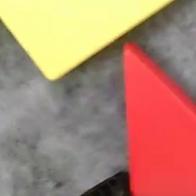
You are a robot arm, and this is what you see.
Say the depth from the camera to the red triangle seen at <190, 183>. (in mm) 104 mm.
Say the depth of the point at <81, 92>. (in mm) 111 mm.
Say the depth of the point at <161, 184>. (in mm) 106 mm.
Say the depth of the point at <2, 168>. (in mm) 128 mm.
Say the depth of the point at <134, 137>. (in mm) 102 mm.
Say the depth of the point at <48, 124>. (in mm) 117 mm.
